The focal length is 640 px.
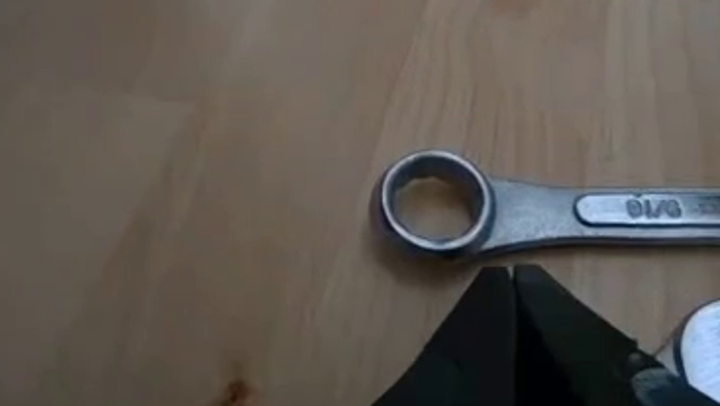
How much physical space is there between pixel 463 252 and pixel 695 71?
0.065 meters

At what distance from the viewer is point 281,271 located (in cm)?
11.9

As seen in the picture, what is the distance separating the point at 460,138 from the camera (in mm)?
127

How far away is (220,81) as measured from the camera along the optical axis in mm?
145

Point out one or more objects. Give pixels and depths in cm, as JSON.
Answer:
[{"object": "small silver wrench", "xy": [717, 354], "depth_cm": 9.6}]

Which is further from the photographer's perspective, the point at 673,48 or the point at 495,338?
the point at 673,48

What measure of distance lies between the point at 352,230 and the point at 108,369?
47 mm

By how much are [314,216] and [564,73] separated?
6.0 cm

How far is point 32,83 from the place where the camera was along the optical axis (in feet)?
0.503

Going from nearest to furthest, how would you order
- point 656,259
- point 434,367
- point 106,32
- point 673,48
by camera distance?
point 434,367 < point 656,259 < point 673,48 < point 106,32

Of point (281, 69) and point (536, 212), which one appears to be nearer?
point (536, 212)

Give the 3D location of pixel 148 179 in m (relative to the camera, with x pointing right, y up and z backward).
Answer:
(-0.042, 0.005, -0.134)

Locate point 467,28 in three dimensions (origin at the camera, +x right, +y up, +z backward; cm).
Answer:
(2.5, 4.0, -14.2)

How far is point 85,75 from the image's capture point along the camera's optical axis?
15.2cm

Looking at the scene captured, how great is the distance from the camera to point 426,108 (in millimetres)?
132

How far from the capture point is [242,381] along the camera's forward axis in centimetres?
11.0

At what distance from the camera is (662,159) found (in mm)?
116
